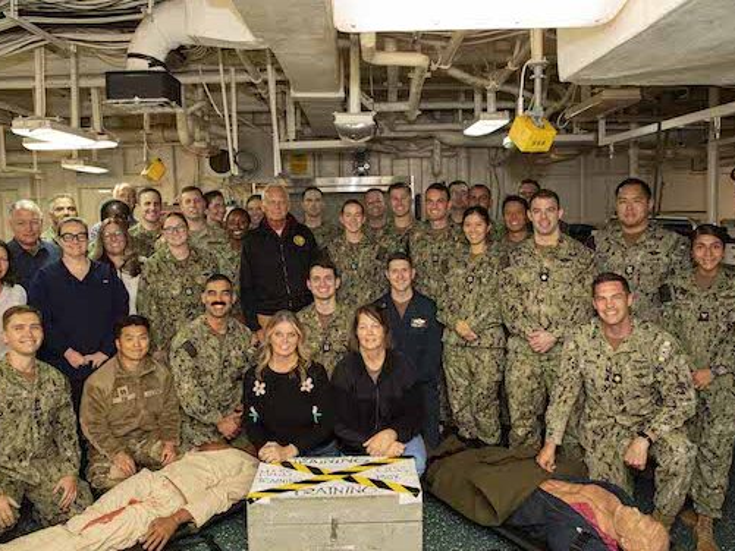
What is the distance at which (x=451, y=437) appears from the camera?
3862 millimetres

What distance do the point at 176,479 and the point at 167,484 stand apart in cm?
5

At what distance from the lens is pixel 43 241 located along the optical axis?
15.3 ft

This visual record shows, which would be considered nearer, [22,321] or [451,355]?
[22,321]

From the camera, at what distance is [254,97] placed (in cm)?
654

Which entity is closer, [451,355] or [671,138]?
[451,355]

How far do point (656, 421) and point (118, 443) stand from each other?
2986 mm

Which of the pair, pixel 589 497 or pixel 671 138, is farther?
pixel 671 138

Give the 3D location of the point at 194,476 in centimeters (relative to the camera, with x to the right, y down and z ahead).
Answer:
(-94, 110, 331)

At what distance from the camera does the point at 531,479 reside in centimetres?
312

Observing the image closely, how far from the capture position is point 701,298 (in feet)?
11.7

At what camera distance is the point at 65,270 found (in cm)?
370

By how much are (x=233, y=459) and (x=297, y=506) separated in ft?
2.84

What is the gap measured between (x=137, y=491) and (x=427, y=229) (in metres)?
2.76

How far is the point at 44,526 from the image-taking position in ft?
10.9

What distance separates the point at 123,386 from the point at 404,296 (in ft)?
6.00

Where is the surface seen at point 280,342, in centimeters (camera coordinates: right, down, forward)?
(-49, 38, 343)

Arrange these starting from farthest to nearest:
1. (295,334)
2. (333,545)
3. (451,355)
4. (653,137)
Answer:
(653,137), (451,355), (295,334), (333,545)

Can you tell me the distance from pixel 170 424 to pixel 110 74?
2.11 metres

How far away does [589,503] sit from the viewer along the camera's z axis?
2.97 m

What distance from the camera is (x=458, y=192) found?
5789 millimetres

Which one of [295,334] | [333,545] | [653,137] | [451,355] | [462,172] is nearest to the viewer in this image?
[333,545]

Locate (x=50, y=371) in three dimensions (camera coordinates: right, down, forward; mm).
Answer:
(-1725, 523, 3285)
